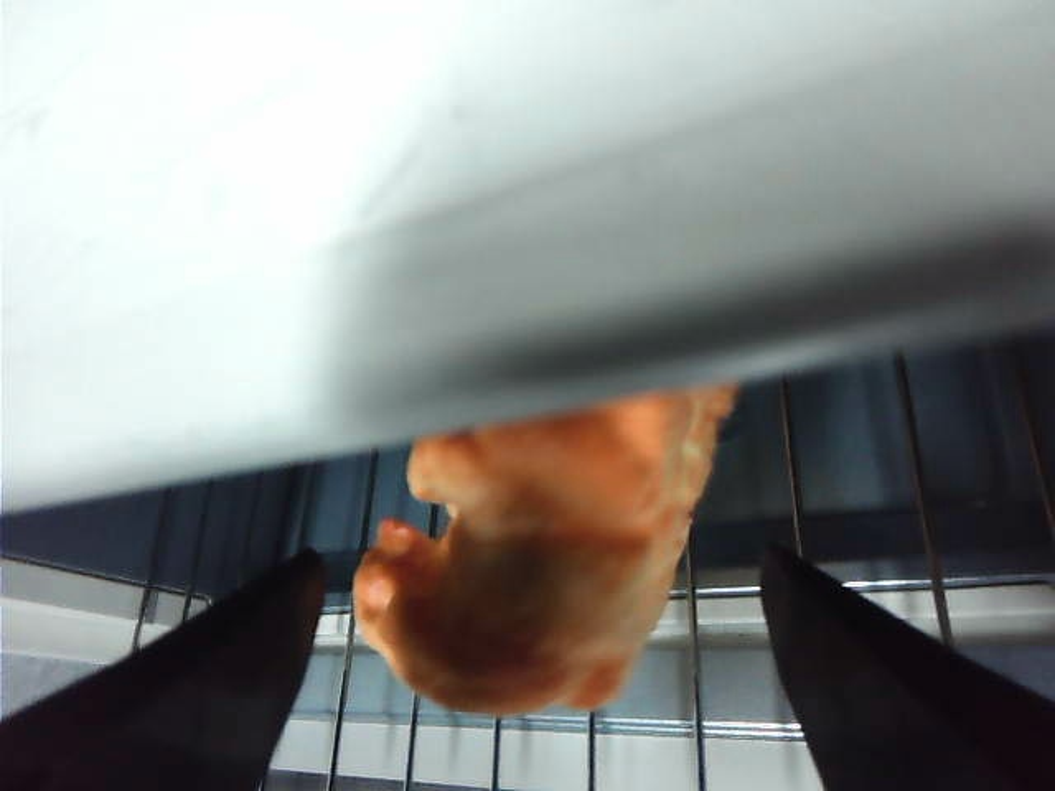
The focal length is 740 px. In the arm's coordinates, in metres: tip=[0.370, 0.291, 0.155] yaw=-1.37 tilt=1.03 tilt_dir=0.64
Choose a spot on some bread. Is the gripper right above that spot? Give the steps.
Bread: pixel (543, 561)
Spot straight below the gripper: (546, 571)
Error right in the picture ≈ -0.004 m
Error up in the picture ≈ 0.003 m
Picture right, in the arm's axes = (cos(yaw), sin(yaw)) = (cos(-1.37), sin(-1.37)) = (0.199, -0.980)
Picture up, in the arm's axes = (-sin(yaw), cos(yaw)) = (0.980, 0.199)
Move = error right · picture right + error up · picture up = -0.004 · (0.199, -0.980) + 0.003 · (0.980, 0.199) = (0.002, 0.005) m
Target = tip + move = (0.370, 0.291) + (0.002, 0.005) = (0.372, 0.296) m
Length of the move = √(0.002² + 0.005²) = 0.005 m
Lined up (within 0.02 m)? 0.005 < 0.02, so yes
